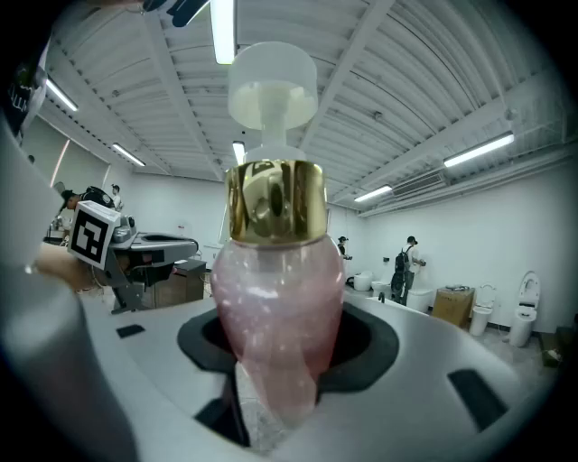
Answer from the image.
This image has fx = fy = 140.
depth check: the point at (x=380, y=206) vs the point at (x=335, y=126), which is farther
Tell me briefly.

Looks like the point at (x=380, y=206).

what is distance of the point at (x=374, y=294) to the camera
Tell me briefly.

Close to 3.0 m.

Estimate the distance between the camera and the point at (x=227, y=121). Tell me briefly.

1.7 m.

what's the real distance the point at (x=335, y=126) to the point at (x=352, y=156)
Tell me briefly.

The distance is about 0.8 m.

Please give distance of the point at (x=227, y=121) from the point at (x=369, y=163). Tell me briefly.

That's roughly 2.6 m.

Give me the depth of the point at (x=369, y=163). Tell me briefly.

It's 2.3 m away.

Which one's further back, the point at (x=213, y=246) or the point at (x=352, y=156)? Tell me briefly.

The point at (x=213, y=246), it's more distant.

